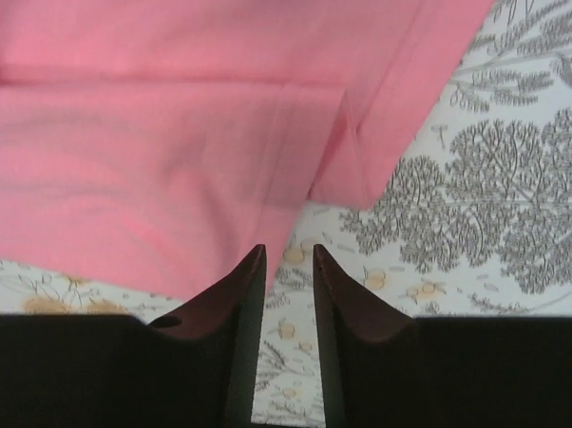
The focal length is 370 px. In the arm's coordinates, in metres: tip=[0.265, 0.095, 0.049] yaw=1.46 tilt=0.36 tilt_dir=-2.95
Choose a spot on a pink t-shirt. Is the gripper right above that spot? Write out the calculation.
Pink t-shirt: at (172, 110)
Going straight down, the gripper lands at: (299, 201)
Error right in the image ≈ -0.057 m
Error up in the image ≈ 0.045 m
Image right, in the arm's axes = (cos(yaw), sin(yaw)) = (cos(1.46), sin(1.46)) = (0.111, 0.994)
Image up, in the arm's axes = (-sin(yaw), cos(yaw)) = (-0.994, 0.111)
Move = error right × image right + error up × image up = -0.057 × (0.111, 0.994) + 0.045 × (-0.994, 0.111) = (-0.051, -0.052) m
Target = tip + move = (0.265, 0.095) + (-0.051, -0.052) = (0.214, 0.043) m
Length of the move = √((-0.051)² + (-0.052)²) = 0.073 m
Lined up (within 0.02 m)? 0.073 ≥ 0.02, so no
